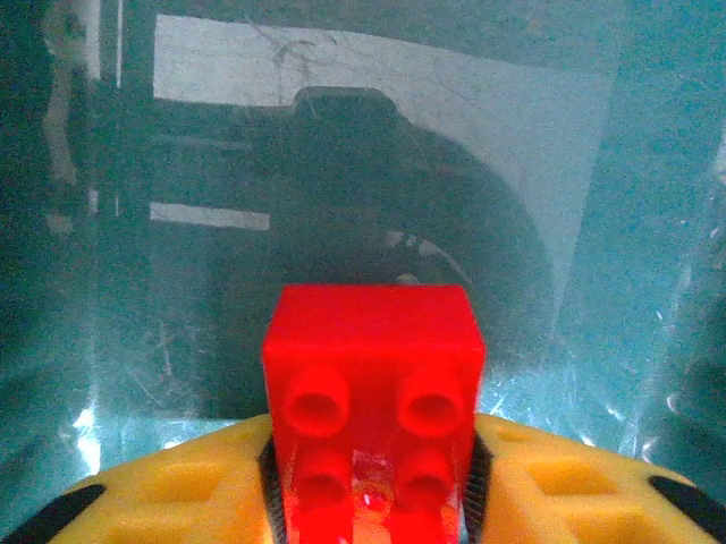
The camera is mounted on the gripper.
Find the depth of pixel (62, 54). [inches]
2.8 inches

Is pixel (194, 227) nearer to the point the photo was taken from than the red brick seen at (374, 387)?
no

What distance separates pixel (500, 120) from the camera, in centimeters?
8.6 centimeters

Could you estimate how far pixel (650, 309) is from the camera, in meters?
0.099 meters

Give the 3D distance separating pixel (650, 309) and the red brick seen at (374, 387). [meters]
0.072 meters

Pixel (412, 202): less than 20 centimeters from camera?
yes

